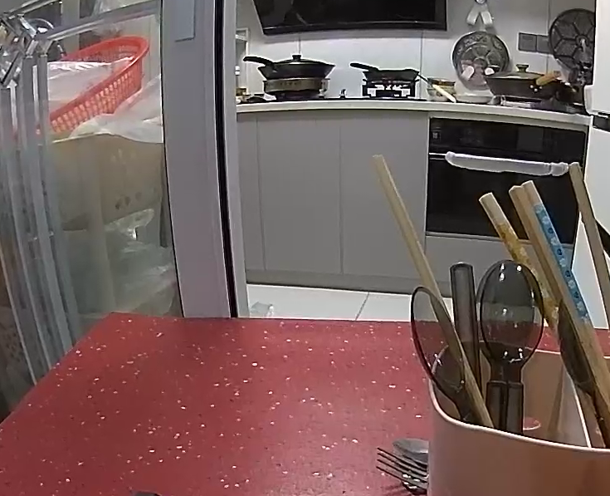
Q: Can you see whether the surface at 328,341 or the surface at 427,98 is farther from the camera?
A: the surface at 427,98
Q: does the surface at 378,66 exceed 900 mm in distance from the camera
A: yes
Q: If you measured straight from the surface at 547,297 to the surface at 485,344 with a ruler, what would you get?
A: 41 mm
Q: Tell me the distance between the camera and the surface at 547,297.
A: 238 mm
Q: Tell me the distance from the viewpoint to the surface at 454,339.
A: 233 mm
